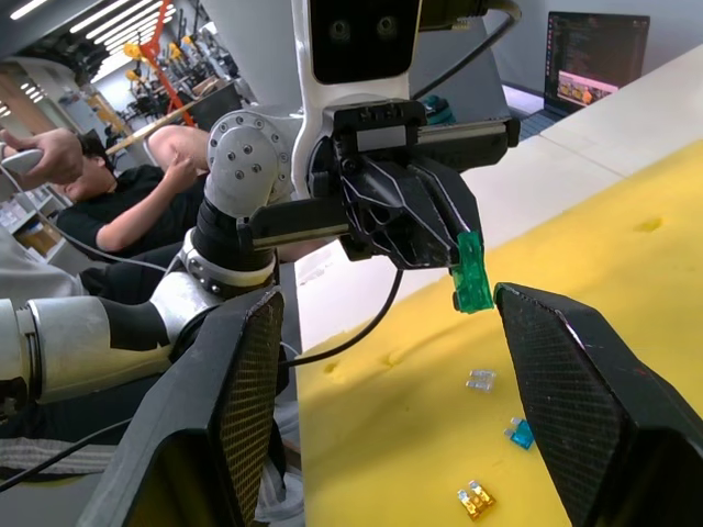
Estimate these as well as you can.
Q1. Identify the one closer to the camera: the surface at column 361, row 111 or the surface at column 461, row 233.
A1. surface at column 461, row 233

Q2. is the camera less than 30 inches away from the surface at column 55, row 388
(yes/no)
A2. yes

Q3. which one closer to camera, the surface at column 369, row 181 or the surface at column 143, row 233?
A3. surface at column 369, row 181

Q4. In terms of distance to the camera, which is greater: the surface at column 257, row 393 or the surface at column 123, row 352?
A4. surface at column 123, row 352

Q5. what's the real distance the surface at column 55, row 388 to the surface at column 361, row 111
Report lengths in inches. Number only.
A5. 10.0

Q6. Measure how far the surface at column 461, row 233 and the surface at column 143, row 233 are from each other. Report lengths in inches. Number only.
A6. 41.7

